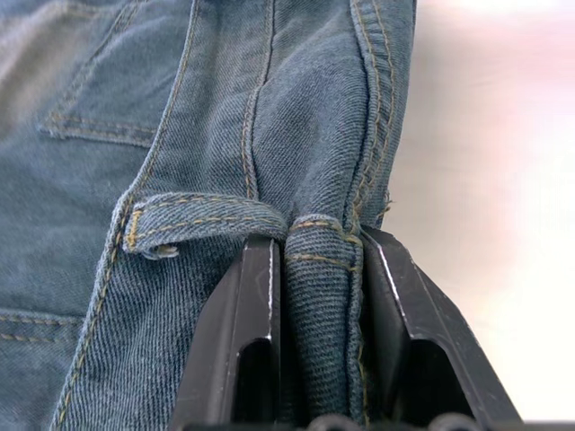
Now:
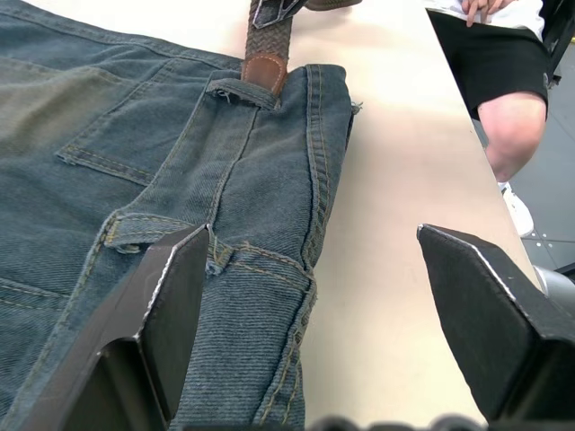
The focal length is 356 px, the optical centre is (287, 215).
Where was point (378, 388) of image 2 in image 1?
[530, 389]
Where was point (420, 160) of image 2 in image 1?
[526, 25]
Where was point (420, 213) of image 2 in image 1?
[541, 108]
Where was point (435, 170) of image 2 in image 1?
[553, 35]
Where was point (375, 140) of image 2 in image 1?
[451, 12]
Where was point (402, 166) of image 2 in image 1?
[499, 42]
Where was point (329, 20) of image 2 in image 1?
out of view
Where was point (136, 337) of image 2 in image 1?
on the gripper
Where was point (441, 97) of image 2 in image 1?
out of view
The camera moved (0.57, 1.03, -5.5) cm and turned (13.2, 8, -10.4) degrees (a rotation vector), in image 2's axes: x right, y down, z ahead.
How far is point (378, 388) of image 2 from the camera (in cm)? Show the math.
Same point in image 1: (530, 389)
Lens distortion: small
Corrected for the turn = (530, 389) rotated by (-13.2, -8, 10.4) degrees = (451, 528)
Parallax in y = 528 - 388 = 140 px
Pixels from centre = 528 - 215 = 313 px
Depth = (focal length * move down - pixels from centre * move ahead) / parallax = (356 * 1.03 - 313 * (-5.5)) / 140 = (366.68 - (-1721.5)) / 140 = 2088.18 / 140 = 14.9 cm
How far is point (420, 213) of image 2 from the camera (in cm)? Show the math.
Same point in image 1: (541, 108)
Lens distortion: small
Corrected for the turn = (541, 108) rotated by (-13.2, -8, 10.4) degrees = (473, 236)
Parallax in x = 473 - 420 = 53 px
Pixels from centre = 473 - 287 = 186 px
Depth = (focal length * move right - pixels from centre * move ahead) / parallax = (356 * 0.57 - 186 * (-5.5)) / 53 = (202.92 - (-1023)) / 53 = 1225.92 / 53 = 23.1 cm
